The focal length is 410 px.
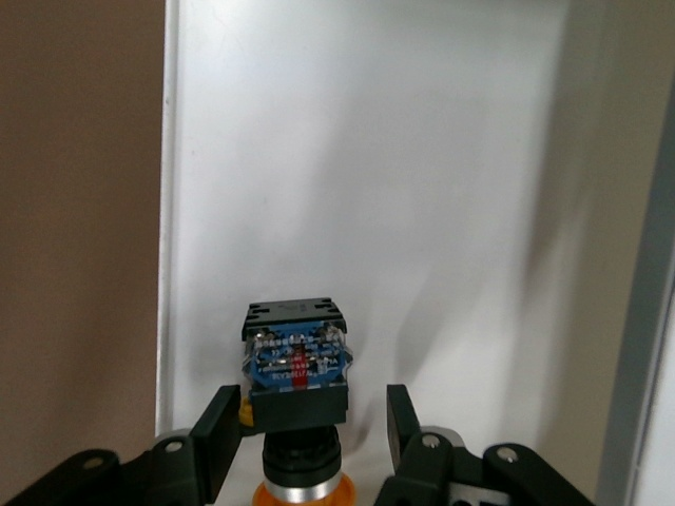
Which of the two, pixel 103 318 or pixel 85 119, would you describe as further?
pixel 103 318

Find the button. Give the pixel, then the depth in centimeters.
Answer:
[297, 392], 12.5 centimeters

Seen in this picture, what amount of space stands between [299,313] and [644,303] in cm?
10.3

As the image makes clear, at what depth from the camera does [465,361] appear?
177 mm

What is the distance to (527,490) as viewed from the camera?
91mm

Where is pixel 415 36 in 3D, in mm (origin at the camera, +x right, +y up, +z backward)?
(28, 81, -151)

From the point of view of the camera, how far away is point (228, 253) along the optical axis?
15.3 centimetres

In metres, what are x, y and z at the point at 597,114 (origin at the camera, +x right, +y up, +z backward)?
(0.105, 0.057, -0.165)

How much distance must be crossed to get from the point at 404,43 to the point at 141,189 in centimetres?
26.8

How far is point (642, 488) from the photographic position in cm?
11.5

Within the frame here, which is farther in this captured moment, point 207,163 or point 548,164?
point 548,164

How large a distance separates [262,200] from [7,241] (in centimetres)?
29.9

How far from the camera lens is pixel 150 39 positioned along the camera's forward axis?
0.321 metres

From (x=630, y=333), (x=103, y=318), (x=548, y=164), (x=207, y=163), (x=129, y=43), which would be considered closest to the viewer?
(x=630, y=333)

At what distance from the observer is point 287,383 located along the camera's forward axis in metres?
0.125

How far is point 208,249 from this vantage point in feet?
0.496

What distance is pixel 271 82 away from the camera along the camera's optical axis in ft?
0.478

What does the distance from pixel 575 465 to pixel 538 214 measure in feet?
0.391
